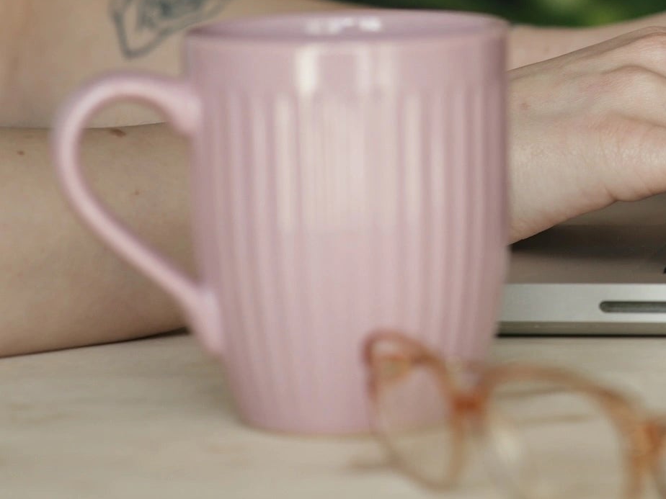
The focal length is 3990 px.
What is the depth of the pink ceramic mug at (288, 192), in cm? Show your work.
Edge pixels: (54, 164), (506, 164)
Actual size ≈ 12.0 cm
Size in pixels = 506 - 54 = 452 px
Distance from the camera = focal length · actual size / size in pixels = 3990 · 12.0 / 452 = 105.9 cm
